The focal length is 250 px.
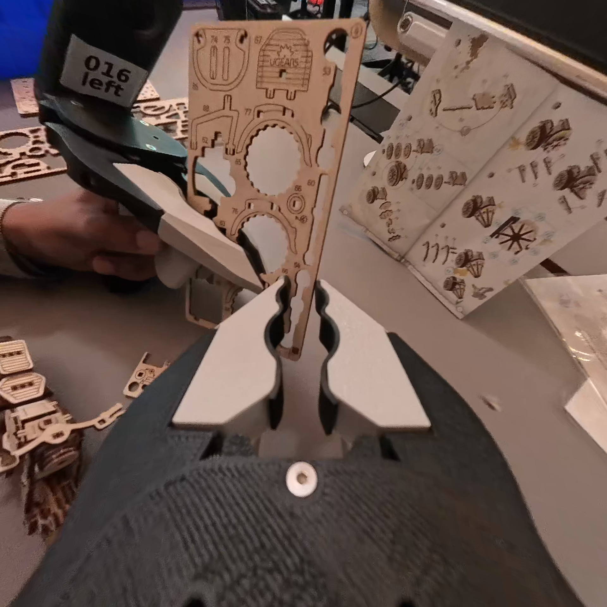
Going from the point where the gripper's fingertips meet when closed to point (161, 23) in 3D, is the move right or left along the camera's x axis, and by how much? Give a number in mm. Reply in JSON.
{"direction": "left", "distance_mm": 80}

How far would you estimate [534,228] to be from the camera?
0.203 m

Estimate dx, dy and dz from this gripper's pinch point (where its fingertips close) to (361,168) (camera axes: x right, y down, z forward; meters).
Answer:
(0.080, -0.173, 0.201)

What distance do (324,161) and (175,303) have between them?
278 millimetres

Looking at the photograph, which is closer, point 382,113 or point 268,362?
point 268,362

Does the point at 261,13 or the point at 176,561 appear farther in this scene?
the point at 261,13

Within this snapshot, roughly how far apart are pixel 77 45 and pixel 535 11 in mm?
299

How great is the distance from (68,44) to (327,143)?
310 mm

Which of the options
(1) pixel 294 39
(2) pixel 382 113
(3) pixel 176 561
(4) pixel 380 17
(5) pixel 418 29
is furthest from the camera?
(2) pixel 382 113

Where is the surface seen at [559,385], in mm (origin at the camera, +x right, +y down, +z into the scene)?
(232, 74, 231)

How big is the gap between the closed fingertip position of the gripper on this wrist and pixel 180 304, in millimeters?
131

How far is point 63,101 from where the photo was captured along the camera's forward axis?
14.3 cm

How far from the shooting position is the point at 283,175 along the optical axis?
0.325 m

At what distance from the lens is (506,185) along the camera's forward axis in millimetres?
206

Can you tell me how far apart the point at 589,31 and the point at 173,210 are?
0.294 m

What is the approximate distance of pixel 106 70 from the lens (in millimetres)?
150

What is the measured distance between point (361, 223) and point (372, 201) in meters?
0.026

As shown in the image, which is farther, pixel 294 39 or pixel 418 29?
pixel 418 29

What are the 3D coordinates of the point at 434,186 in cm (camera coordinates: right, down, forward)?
(12.0, -10.7, 23.3)

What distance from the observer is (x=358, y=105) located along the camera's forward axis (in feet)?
1.378

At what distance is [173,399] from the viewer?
69 mm

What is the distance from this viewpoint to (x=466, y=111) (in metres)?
0.202

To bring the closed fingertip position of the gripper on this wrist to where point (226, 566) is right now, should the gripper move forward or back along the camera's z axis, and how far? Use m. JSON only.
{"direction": "back", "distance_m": 0.113}

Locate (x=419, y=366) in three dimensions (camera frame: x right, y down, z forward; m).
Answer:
(0.036, 0.020, 0.080)

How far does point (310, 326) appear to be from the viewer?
229mm

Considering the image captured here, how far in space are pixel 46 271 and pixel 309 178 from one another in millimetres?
222

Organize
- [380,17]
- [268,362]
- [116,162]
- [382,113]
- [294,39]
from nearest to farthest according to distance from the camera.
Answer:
[268,362] < [294,39] < [116,162] < [380,17] < [382,113]
